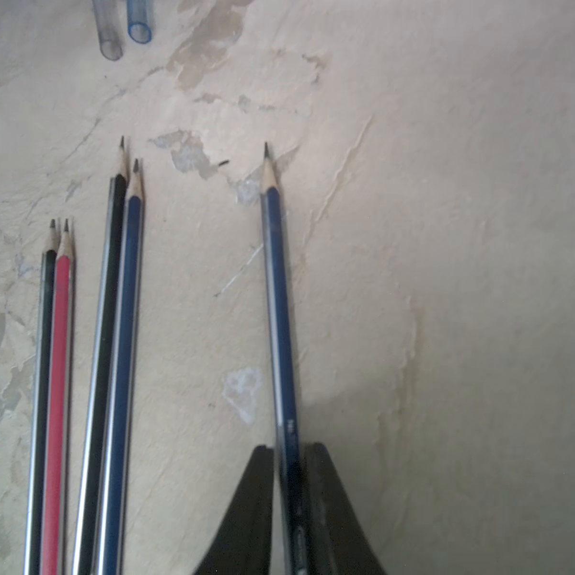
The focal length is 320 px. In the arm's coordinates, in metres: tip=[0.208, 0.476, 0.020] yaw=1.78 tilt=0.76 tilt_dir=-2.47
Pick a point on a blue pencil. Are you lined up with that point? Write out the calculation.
Blue pencil: pixel (278, 308)
Spot straight below the gripper: (292, 468)
Error right in the picture: about -0.005 m
Error up in the picture: about 0.045 m
Picture right, in the arm's axes = (cos(yaw), sin(yaw)) = (cos(1.78), sin(1.78)) = (-0.208, 0.978)
Picture up, in the arm's axes = (-sin(yaw), cos(yaw)) = (-0.978, -0.208)
Move = error right * picture right + error up * picture up = -0.005 * (-0.208, 0.978) + 0.045 * (-0.978, -0.208) = (-0.043, -0.014) m
Target = tip + move = (0.208, 0.476) + (-0.043, -0.014) = (0.165, 0.462) m
Length of the move = sqrt((-0.043)^2 + (-0.014)^2) = 0.045 m
Lined up (within 0.02 m)? 0.045 >= 0.02, so no
